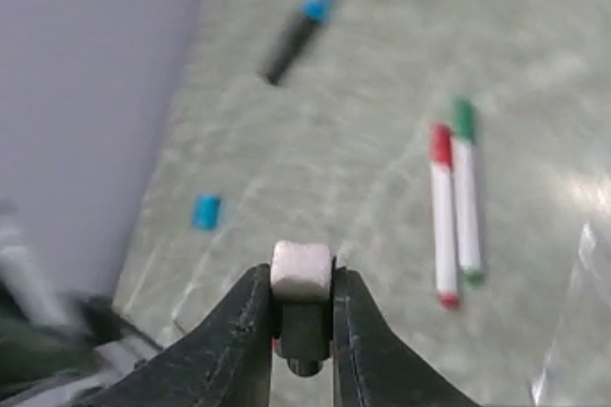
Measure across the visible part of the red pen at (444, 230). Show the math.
True size ~ 12.3 cm
Edge pixels: (439, 124), (448, 305)
Apparent size = sqrt((448 - 439)**2 + (305 - 124)**2) = 181 px
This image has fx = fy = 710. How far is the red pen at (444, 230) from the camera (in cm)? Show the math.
Distance from the camera = focal length * true size / apparent size = 710 * 12.3 / 181 = 48.2 cm
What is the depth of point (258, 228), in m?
0.613
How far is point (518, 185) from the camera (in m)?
0.437
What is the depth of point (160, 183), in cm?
75.3
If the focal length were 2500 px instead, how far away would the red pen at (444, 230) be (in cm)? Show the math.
Distance from the camera = focal length * true size / apparent size = 2500 * 12.3 / 181 = 169.9 cm
